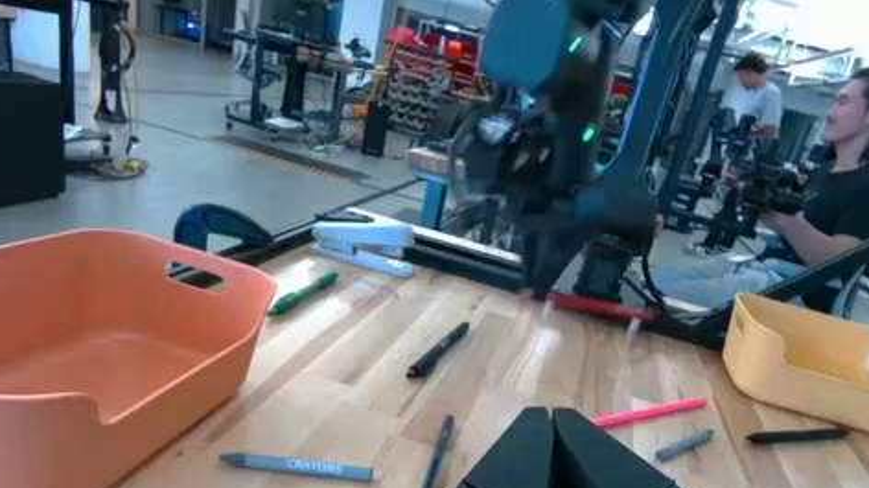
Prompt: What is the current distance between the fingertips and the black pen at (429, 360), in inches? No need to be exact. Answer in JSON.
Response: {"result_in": 17}

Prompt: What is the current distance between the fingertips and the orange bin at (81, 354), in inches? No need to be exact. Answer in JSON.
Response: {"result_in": 16}

